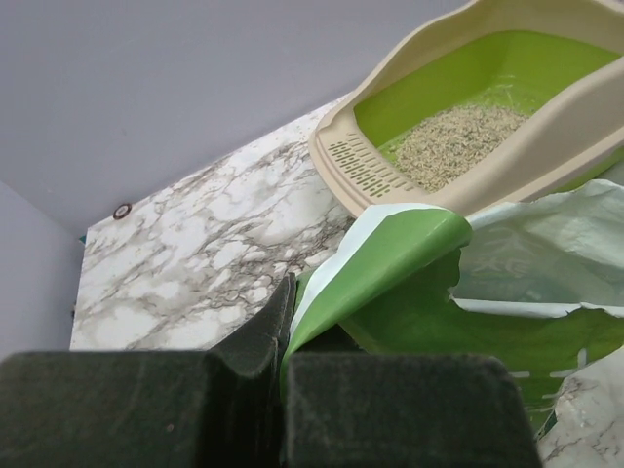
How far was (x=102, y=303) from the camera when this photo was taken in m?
0.584

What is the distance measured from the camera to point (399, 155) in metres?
0.556

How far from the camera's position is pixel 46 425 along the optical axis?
0.100ft

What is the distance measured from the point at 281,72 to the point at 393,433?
2.358 ft

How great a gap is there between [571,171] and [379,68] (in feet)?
0.878

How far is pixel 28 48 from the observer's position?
53.9cm

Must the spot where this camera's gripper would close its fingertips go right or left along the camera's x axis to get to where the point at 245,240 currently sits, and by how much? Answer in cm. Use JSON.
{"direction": "left", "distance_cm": 9.6}

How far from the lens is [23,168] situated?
25.28 inches

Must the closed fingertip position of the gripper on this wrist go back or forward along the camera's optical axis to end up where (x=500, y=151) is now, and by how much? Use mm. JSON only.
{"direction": "forward", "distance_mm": 191}

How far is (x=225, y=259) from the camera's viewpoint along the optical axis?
0.552m

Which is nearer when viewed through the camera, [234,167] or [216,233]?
[216,233]

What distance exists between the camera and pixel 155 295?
554 millimetres

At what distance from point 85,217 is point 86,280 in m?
0.162

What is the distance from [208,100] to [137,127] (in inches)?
5.11

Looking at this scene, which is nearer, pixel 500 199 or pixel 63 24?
pixel 500 199

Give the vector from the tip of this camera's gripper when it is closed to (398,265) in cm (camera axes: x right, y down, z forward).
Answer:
(2.8, -1.2, -5.0)

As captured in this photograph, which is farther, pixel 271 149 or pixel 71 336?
pixel 271 149

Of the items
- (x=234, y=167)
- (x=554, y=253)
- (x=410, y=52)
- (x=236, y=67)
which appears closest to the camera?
(x=554, y=253)

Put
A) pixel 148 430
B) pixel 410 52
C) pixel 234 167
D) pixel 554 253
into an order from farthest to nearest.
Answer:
pixel 234 167 > pixel 410 52 > pixel 554 253 > pixel 148 430

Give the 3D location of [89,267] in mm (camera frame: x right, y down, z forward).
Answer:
(-390, 50, 656)

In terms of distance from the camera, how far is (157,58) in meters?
0.600

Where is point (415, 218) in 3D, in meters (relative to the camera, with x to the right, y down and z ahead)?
(0.028, -0.005, 0.104)

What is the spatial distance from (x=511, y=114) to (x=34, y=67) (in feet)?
2.273

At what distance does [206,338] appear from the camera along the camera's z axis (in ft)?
1.558

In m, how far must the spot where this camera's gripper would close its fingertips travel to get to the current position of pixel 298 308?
0.042

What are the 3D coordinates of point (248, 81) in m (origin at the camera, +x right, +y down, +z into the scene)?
(-0.117, -0.276, 0.666)
